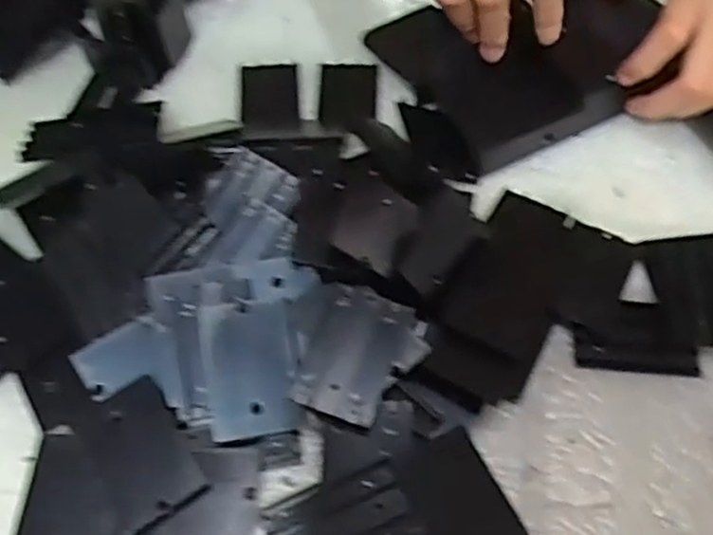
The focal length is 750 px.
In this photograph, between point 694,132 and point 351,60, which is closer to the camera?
point 694,132

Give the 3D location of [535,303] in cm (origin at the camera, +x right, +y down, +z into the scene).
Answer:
(8.2, 1.6, 34.4)

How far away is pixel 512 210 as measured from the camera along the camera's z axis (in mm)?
371

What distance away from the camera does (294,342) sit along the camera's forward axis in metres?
0.313

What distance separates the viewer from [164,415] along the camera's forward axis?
305mm

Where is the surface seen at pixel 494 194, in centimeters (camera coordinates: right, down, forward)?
(7.0, -3.7, 37.8)

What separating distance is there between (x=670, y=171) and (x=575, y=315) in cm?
10.9

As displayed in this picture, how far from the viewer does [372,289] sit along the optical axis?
1.055 feet

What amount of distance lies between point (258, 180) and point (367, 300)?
0.082 m

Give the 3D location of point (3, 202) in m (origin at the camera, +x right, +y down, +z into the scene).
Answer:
(-0.175, -0.032, 0.372)

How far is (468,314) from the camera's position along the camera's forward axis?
32.9 cm

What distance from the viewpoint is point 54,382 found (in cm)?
32.3

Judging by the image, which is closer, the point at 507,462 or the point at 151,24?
the point at 507,462

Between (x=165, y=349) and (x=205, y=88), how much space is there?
179mm

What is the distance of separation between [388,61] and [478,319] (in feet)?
0.611

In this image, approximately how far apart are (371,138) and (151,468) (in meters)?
0.197

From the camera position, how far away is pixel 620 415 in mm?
318

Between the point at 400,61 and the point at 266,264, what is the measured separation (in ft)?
0.571

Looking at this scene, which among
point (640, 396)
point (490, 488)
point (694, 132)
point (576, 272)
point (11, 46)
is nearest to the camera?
point (490, 488)

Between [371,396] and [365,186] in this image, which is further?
[365,186]

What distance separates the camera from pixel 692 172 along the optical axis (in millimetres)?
393

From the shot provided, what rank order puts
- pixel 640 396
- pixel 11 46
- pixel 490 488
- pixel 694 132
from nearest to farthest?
1. pixel 490 488
2. pixel 640 396
3. pixel 694 132
4. pixel 11 46

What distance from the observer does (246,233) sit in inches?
13.36
